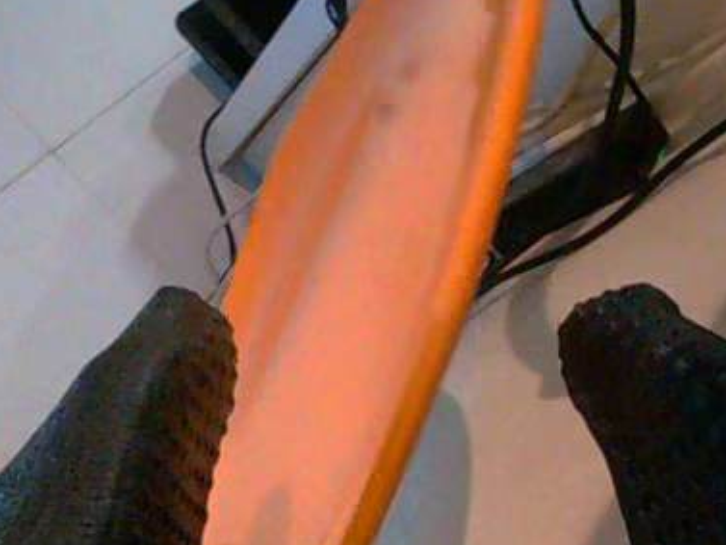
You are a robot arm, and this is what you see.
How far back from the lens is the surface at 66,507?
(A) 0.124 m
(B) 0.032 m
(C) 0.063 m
C
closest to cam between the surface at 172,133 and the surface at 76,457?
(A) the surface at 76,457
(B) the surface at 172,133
A
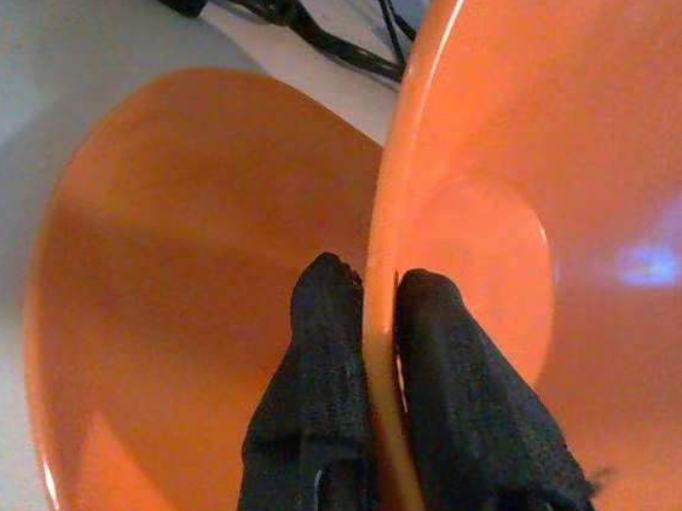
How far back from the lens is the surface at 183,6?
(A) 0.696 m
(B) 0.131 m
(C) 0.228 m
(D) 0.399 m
C
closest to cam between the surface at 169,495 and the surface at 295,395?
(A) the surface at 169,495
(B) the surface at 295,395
B
